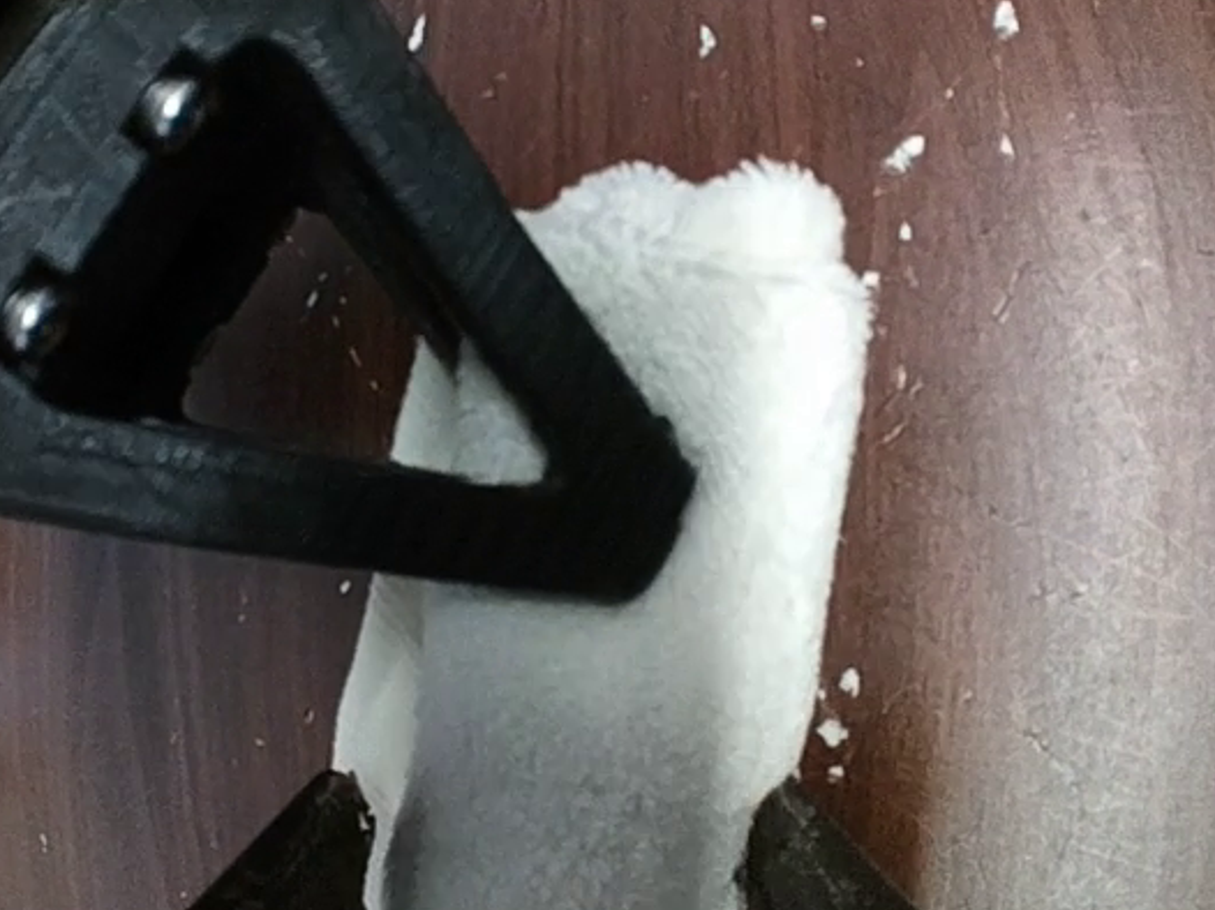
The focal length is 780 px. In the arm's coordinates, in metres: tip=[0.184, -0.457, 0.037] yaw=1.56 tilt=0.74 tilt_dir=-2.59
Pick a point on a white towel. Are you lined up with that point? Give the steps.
White towel: at (567, 761)
Going straight down, the gripper lands at: (583, 796)
Gap right in the image ~ -0.002 m
Gap up in the image ~ 0.005 m
Image right, in the arm's axes = (cos(yaw), sin(yaw)) = (cos(1.56), sin(1.56)) = (0.011, 1.000)
Image up, in the arm's axes = (-sin(yaw), cos(yaw)) = (-1.000, 0.011)
Move = gap right * image right + gap up * image up = -0.002 * (0.011, 1.000) + 0.005 * (-1.000, 0.011) = (-0.005, -0.002) m
New position = tip + move = (0.184, -0.457) + (-0.005, -0.002) = (0.179, -0.459) m
Length of the move = sqrt((-0.005)**2 + (-0.002)**2) = 0.005 m
Lined up (within 0.02 m)? 0.005 < 0.02, so yes
